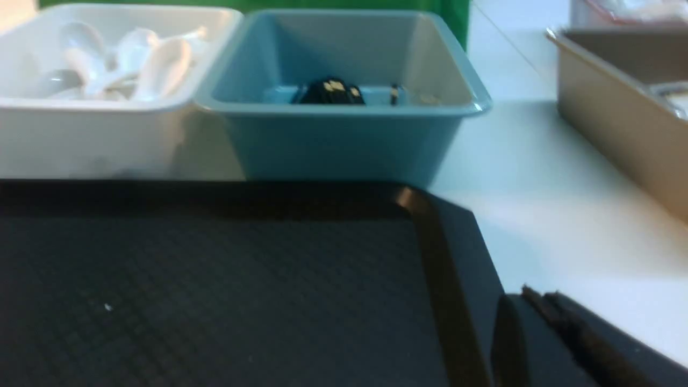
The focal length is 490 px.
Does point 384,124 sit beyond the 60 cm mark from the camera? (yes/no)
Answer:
no
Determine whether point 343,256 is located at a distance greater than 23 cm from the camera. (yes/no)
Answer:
yes
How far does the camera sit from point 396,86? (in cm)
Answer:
63.4 cm
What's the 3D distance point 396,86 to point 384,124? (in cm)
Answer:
28.1 cm
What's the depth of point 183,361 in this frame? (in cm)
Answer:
27.9 cm
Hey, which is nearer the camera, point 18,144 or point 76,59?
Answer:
point 18,144
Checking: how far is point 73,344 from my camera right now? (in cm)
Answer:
28.8 cm
